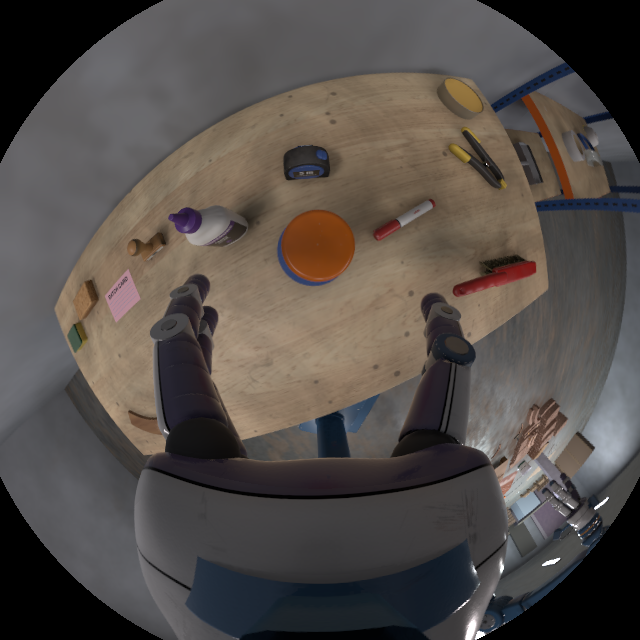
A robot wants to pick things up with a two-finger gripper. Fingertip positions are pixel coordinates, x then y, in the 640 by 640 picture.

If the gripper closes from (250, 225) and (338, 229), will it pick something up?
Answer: No

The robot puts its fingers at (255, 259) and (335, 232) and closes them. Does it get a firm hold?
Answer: No

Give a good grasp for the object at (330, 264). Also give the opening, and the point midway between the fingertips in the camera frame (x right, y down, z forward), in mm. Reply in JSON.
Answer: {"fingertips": [[278, 229], [355, 266]], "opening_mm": 85, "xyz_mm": [-2, -71, 201]}

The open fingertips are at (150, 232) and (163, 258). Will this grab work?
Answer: No

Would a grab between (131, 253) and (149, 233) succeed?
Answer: Yes

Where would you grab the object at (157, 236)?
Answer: [[134, 232], [148, 263]]

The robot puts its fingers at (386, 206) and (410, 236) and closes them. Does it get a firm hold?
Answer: Yes

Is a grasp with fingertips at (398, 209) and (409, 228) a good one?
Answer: Yes

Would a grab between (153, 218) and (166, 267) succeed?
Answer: No

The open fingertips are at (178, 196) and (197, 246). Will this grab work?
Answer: Yes

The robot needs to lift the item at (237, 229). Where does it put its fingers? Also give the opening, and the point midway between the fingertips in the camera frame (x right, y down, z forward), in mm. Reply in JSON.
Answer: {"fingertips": [[186, 245], [189, 197]], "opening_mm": 55, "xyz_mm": [-144, -108, 185]}

